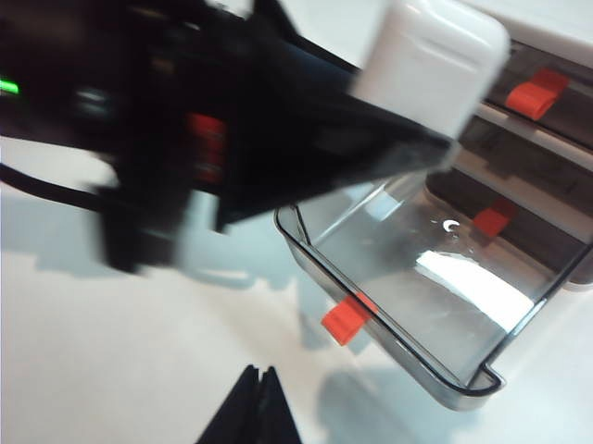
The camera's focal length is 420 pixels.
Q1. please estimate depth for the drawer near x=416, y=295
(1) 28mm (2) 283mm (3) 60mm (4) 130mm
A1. (2)

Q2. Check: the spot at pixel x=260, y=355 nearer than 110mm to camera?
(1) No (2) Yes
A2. (1)

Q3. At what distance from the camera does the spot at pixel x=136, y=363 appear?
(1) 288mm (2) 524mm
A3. (1)

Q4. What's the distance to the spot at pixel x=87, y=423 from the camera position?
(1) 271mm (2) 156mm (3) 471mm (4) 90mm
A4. (1)

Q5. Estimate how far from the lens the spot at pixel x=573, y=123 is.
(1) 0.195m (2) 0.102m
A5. (1)

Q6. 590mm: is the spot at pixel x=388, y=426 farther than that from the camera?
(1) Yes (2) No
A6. (2)

